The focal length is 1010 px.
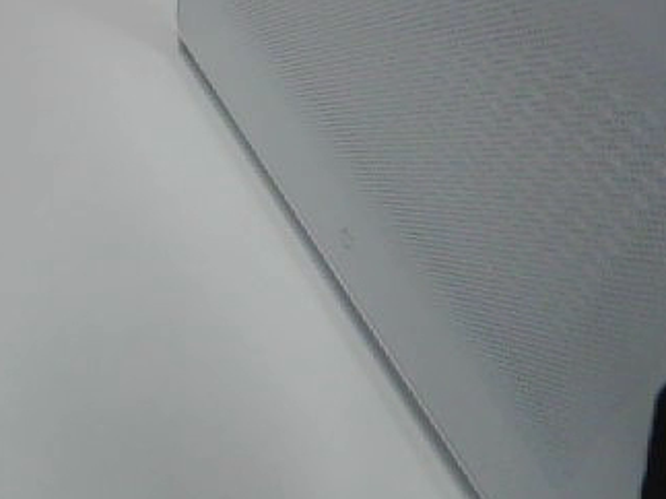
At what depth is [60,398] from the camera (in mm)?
390

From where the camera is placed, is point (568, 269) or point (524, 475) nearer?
point (568, 269)

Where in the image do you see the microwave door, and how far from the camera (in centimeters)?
(520,161), 30.6 centimeters

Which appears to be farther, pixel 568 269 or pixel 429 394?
pixel 429 394

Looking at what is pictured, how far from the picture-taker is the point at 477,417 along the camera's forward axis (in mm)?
378

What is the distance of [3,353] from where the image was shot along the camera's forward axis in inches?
15.66

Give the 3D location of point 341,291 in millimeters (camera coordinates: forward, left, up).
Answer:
(443, -3, -18)

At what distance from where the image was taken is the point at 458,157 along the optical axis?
0.332 metres

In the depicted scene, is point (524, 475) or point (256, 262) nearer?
point (524, 475)

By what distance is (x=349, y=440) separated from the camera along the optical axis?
15.68 inches

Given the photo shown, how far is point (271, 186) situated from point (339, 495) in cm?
15.3

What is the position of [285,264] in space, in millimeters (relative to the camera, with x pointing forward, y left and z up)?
(446, 21, -7)

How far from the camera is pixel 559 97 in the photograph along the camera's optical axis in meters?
0.283

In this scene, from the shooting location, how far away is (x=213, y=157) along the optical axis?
0.479 meters

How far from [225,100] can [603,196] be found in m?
0.252

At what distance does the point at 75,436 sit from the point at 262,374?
7.7 centimetres

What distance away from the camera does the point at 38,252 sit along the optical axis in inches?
16.93

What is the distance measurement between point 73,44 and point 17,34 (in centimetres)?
3.0
